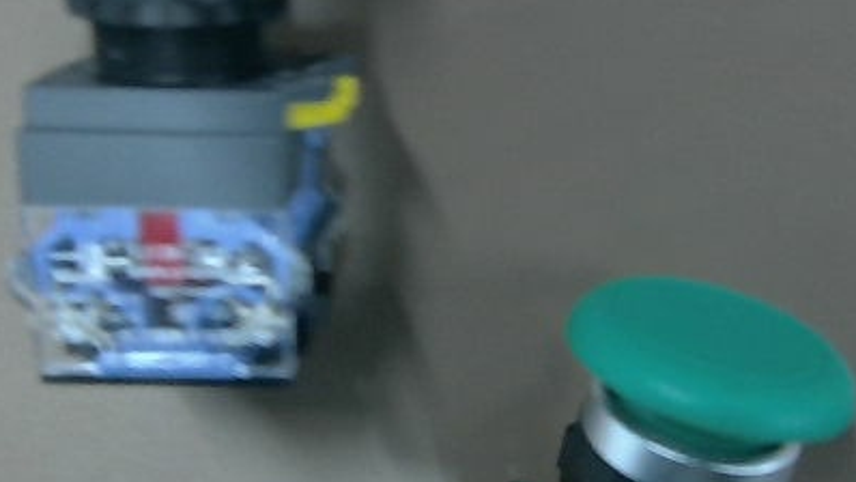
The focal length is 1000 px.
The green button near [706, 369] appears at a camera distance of 12.2cm.
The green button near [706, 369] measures 3.7cm across.
